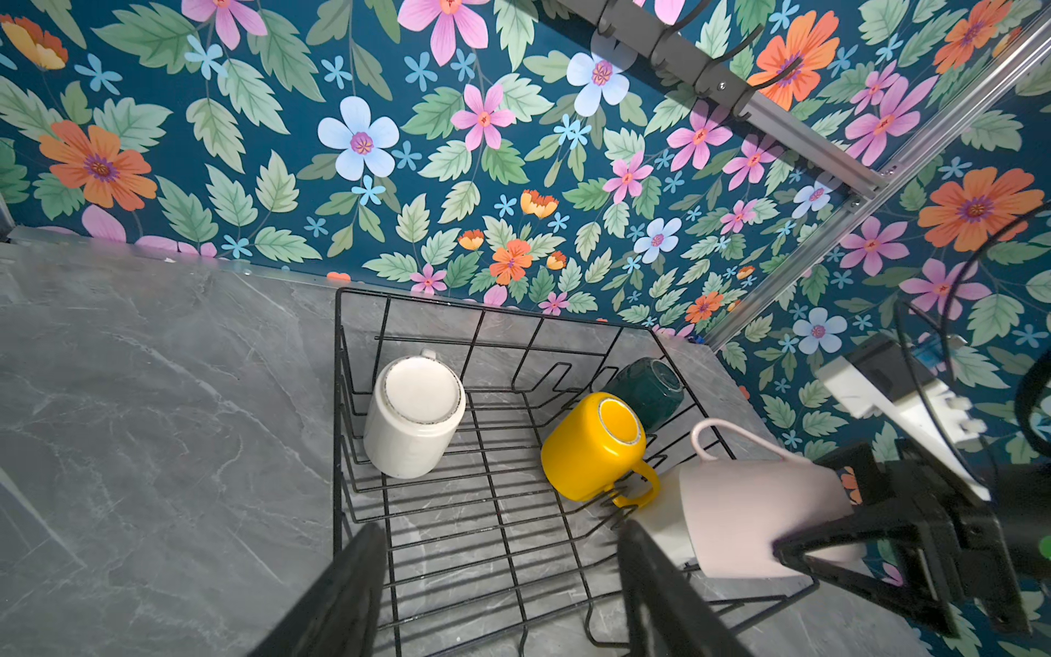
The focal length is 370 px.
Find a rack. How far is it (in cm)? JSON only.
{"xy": [501, 557], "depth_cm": 35.3}
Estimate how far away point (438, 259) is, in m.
0.565
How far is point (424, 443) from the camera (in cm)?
32.0
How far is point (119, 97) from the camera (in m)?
0.349
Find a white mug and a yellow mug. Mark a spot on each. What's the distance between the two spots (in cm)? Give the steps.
White mug: pixel (417, 404), depth ≈ 31.8 cm
Yellow mug: pixel (593, 450), depth ≈ 36.7 cm
Gap in the image plane ≈ 17.1 cm
Depth gap = 36.7 - 31.8 = 4.9 cm
Distance = √(gap in the image plane² + depth gap²) = √(17.1² + 4.9²) = 17.8 cm
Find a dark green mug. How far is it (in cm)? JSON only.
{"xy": [647, 384], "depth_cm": 43.6}
